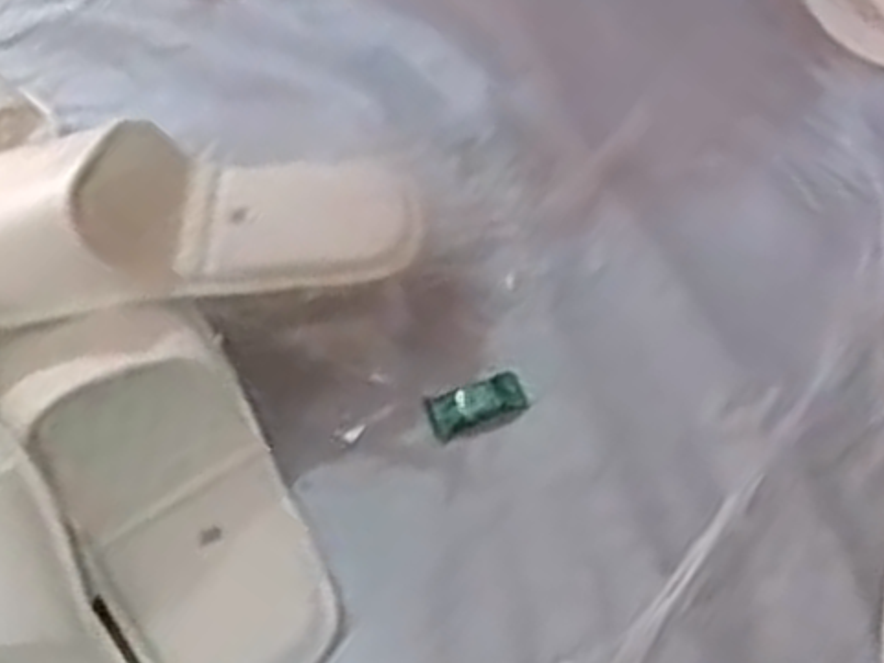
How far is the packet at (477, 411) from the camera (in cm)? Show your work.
Endpoints: (428, 423), (524, 389)
Real size: about 4.8 cm
Size in pixels = sqrt((524 - 428)^2 + (423 - 389)^2) = 102 px
Focal length: about 1430 px
Depth = focal length * real size / size in pixels = 1430 * 4.8 / 102 = 67.3 cm
